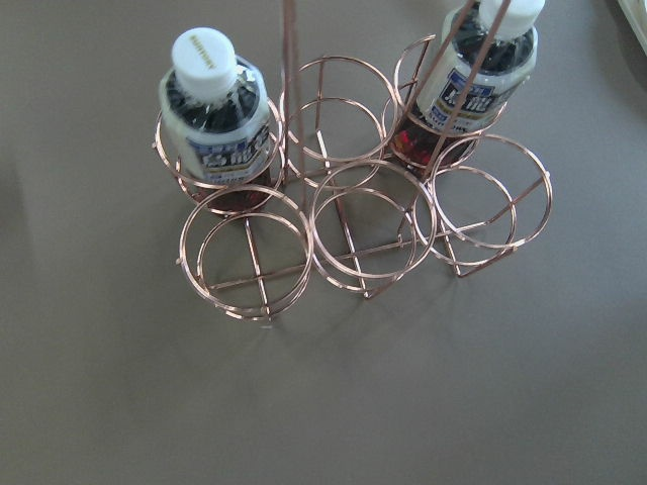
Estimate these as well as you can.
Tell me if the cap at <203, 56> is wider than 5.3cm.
no
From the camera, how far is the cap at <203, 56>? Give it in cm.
It's 22.7cm away.
